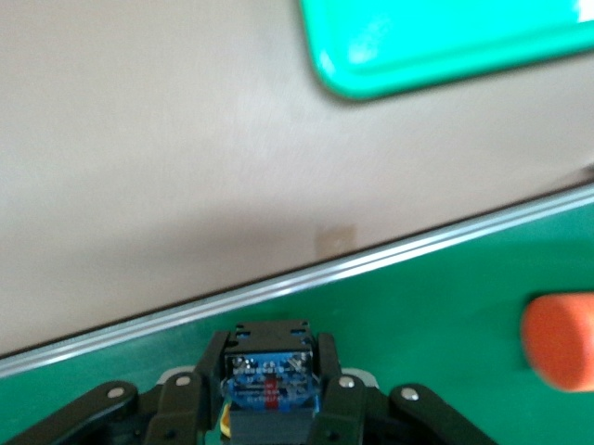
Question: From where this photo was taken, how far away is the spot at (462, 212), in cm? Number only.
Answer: 25.9

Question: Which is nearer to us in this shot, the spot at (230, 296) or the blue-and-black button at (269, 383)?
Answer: blue-and-black button at (269, 383)

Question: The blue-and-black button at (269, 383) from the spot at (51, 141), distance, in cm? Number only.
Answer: 21.6

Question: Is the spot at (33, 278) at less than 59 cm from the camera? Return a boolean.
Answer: True

